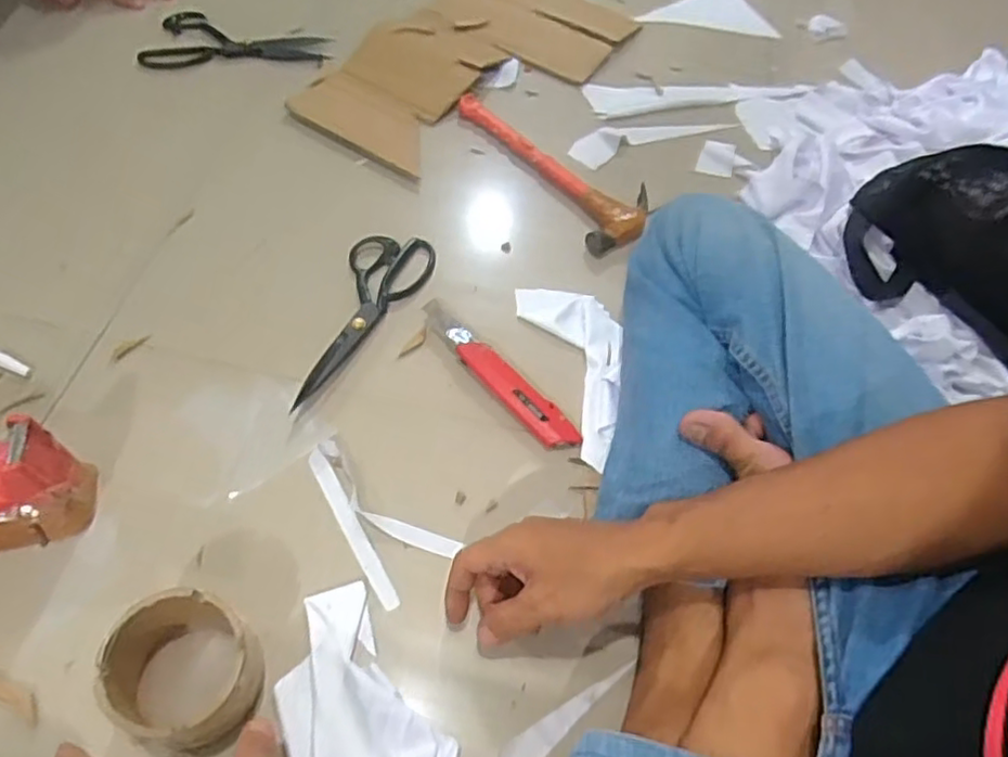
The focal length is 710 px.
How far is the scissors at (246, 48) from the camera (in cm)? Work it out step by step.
Edge pixels: (140, 51), (331, 41)
Physical span across the line of sight ≈ 22.9 cm
Span in pixels = √((331 − 140)² + (51 − 41)²) = 191 px
Distance = focal length × physical span / span in pixels = 710 × 22.9 / 191 = 85.1 cm
